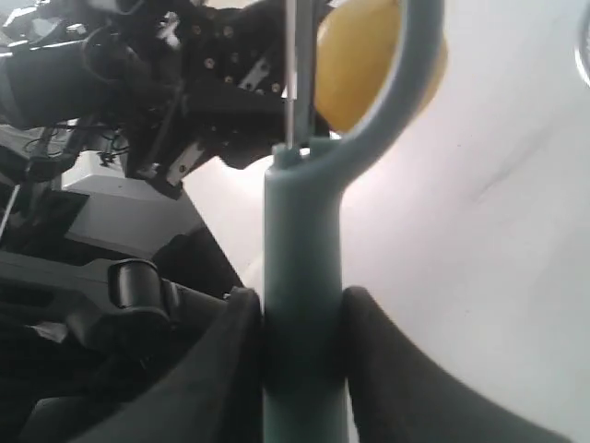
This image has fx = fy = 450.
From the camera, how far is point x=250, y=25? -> The distance between the lens and point x=250, y=25 is 249 mm.
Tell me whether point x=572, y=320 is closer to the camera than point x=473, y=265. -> yes
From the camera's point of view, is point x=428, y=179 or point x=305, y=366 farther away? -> In terms of distance to the camera, between point x=305, y=366 and point x=428, y=179 the larger belongs to point x=428, y=179.
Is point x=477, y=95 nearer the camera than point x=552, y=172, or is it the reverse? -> Between point x=477, y=95 and point x=552, y=172, the lens is nearest to point x=552, y=172.
